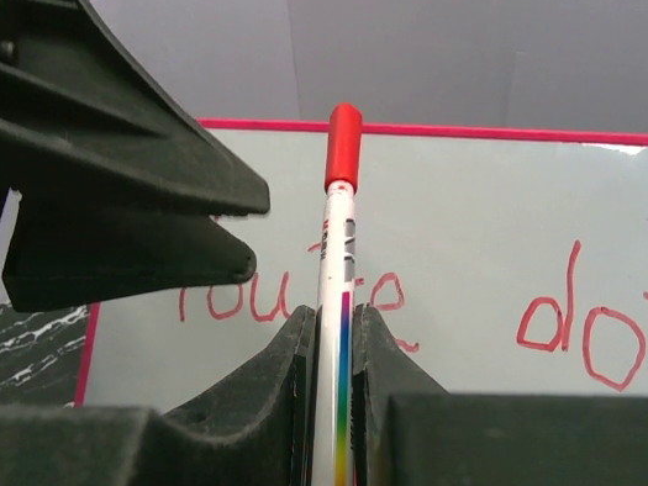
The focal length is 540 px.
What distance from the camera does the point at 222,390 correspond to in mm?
89

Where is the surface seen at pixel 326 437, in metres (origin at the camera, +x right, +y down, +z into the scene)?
(0.001, 0.041, 0.112)

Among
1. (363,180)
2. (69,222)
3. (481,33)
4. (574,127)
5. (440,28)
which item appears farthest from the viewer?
(440,28)

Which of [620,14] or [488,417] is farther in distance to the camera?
[620,14]

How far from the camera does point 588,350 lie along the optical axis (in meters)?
0.24

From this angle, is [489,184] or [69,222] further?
[489,184]

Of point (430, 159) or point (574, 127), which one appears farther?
point (574, 127)

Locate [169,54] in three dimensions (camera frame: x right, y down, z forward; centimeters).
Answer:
(-21.3, -26.2, 76.7)

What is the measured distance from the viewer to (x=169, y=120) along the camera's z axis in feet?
0.54

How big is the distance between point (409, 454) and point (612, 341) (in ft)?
0.81

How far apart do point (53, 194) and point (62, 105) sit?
0.082ft

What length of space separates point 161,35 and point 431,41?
36.6cm

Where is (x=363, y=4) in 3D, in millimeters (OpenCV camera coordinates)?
(57, -335, 754)

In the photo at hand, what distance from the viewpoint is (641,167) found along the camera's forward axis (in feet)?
0.82

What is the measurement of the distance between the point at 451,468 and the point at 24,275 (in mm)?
172

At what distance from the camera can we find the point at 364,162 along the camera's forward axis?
0.29 meters

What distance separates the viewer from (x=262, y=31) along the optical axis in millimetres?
853

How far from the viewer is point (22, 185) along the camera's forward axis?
5.54 inches

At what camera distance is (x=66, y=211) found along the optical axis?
0.18 meters

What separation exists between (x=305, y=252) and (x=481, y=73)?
46.0 cm

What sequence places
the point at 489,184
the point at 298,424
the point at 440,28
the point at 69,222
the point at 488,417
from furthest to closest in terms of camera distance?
1. the point at 440,28
2. the point at 489,184
3. the point at 69,222
4. the point at 298,424
5. the point at 488,417

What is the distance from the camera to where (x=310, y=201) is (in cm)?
30.2

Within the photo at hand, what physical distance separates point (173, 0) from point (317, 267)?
602 mm
